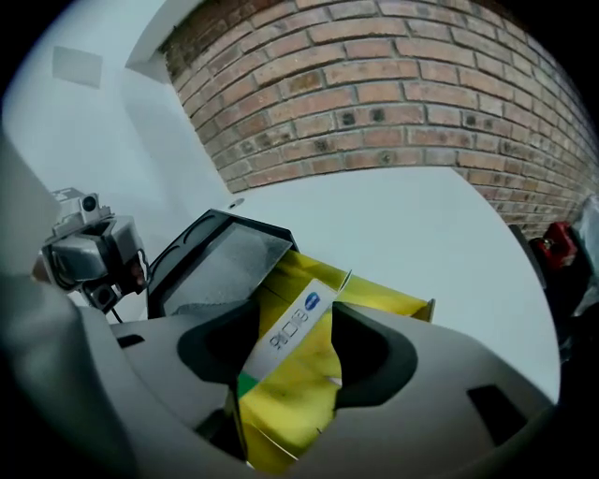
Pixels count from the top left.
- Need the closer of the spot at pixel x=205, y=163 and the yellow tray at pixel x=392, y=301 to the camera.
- The yellow tray at pixel x=392, y=301.
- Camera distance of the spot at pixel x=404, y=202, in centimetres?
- About 25.1 cm.
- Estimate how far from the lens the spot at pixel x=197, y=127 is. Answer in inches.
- About 15.2 in.
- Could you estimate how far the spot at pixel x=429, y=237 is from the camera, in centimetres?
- About 18.3 cm.
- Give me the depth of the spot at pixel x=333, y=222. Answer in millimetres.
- About 275 mm.
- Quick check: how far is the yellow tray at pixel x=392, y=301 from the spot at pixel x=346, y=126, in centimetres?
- About 40.7 cm.
